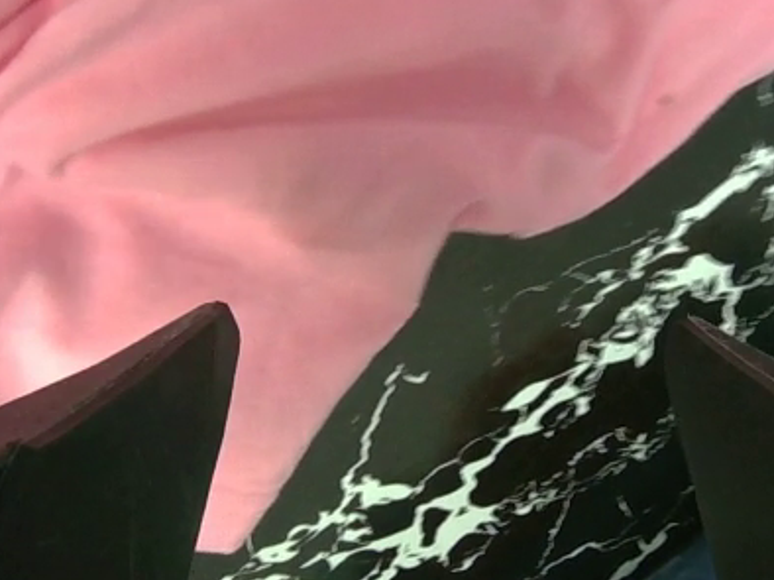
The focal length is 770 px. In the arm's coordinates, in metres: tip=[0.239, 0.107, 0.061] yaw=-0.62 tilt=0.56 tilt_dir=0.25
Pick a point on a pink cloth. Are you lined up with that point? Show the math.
Pink cloth: at (189, 28)
Spot straight below the gripper: (375, 239)
Error right in the image ~ -0.036 m
Error up in the image ~ 0.053 m
Image right, in the arm's axes = (cos(yaw), sin(yaw)) = (cos(-0.62), sin(-0.62)) = (0.814, -0.581)
Image up, in the arm's axes = (-sin(yaw), cos(yaw)) = (0.581, 0.814)
Move = error right * image right + error up * image up = -0.036 * (0.814, -0.581) + 0.053 * (0.581, 0.814) = (0.001, 0.064) m
Goal = tip + move = (0.239, 0.107) + (0.001, 0.064) = (0.240, 0.171) m
Length of the move = sqrt(0.001**2 + 0.064**2) = 0.064 m
Lined up (within 0.02 m)? 0.064 >= 0.02, so no
